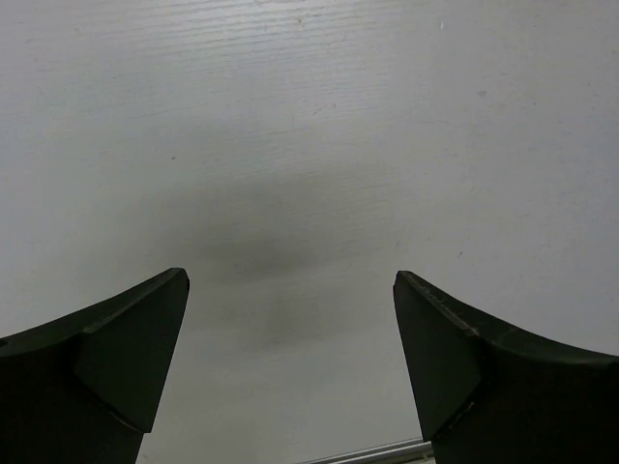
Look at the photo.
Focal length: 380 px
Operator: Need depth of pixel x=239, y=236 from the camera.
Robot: It's 267 mm away.
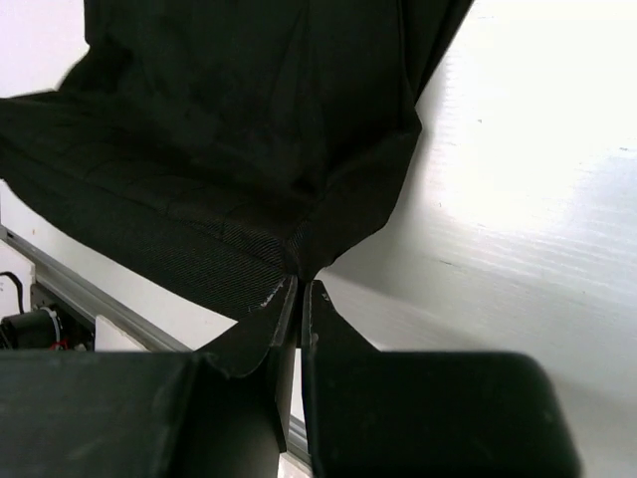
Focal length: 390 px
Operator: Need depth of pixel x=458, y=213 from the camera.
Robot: It's 219 mm away.
